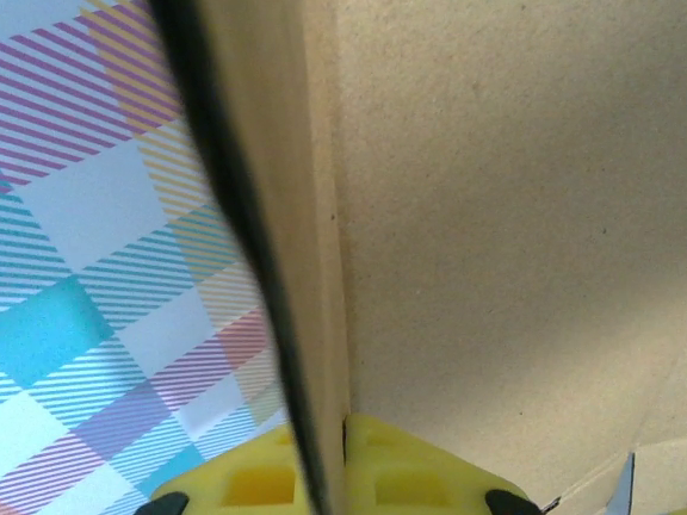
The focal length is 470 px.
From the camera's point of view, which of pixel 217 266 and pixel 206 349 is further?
pixel 206 349

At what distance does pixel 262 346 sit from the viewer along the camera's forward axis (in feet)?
2.01

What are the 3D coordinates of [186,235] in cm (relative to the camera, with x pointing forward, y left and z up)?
(43.0, 14.6, 2.0)

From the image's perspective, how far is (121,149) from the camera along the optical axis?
0.34m

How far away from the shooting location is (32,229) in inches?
13.03

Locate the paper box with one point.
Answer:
(500,215)

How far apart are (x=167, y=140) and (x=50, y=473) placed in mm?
378

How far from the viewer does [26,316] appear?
0.36 m

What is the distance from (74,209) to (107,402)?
0.23 metres

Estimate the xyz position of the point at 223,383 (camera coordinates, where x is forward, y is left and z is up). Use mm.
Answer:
(598, 155, -163)

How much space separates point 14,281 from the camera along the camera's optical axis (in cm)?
34.2

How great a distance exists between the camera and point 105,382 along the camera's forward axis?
0.46m

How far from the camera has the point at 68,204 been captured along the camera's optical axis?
0.34 meters

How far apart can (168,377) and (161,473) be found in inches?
7.40

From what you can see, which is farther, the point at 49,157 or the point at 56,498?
the point at 56,498

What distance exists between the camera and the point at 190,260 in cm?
44.8

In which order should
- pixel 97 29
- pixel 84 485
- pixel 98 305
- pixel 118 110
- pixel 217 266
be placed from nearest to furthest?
1. pixel 97 29
2. pixel 118 110
3. pixel 98 305
4. pixel 217 266
5. pixel 84 485

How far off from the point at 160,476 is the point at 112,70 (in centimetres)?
52.9
